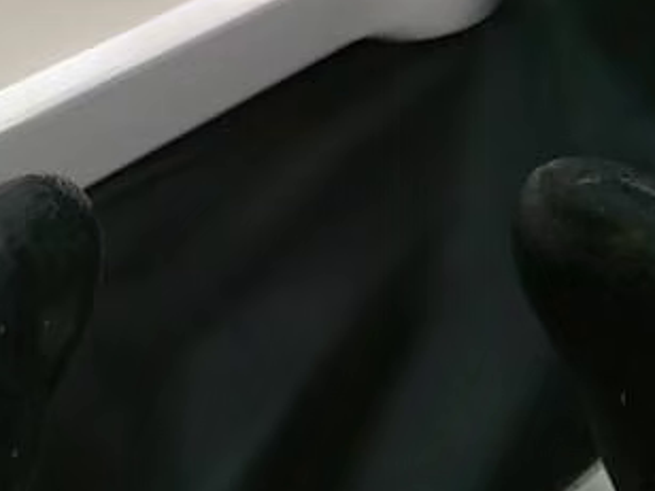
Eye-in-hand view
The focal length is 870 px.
farther from camera: the surface at x=26, y=373 than the surface at x=243, y=128? Reply YES or NO.
NO
farther from camera: the surface at x=517, y=236 than the surface at x=632, y=428? Reply YES or NO.
YES
farther from camera: the surface at x=49, y=353 than the surface at x=266, y=319? Reply YES or NO.
NO
